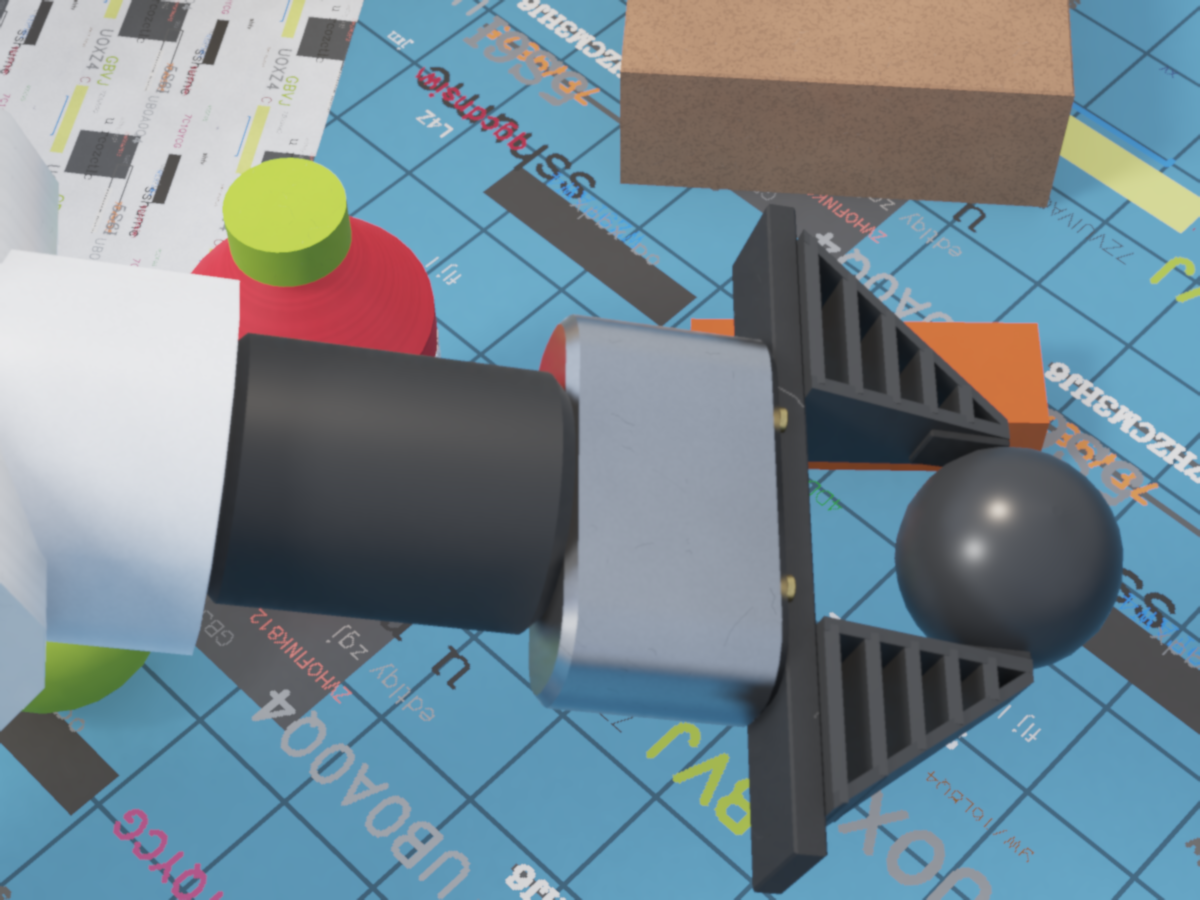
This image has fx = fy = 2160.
Is the surface at [607, 682] or is the surface at [241, 659] the farther one from the camera?
Answer: the surface at [241, 659]
Can you estimate how far the ball near [1010, 554] is from the surface at [925, 200] (inches)? No need to be exact.
Answer: 13 in
Does the surface at [127, 259] sit beyond the 20 in mark from the camera?
Answer: yes
